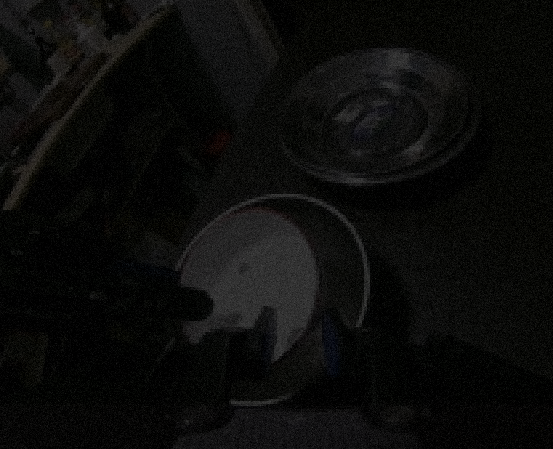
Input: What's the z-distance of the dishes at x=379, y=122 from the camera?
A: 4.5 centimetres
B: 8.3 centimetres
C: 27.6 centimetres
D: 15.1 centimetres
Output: C
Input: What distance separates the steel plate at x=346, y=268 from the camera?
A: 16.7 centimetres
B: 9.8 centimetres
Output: A
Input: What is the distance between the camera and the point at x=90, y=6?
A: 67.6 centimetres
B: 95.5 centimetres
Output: B
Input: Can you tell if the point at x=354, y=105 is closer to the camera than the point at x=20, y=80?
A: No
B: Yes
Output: B
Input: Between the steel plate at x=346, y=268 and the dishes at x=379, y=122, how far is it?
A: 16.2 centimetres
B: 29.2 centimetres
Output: A
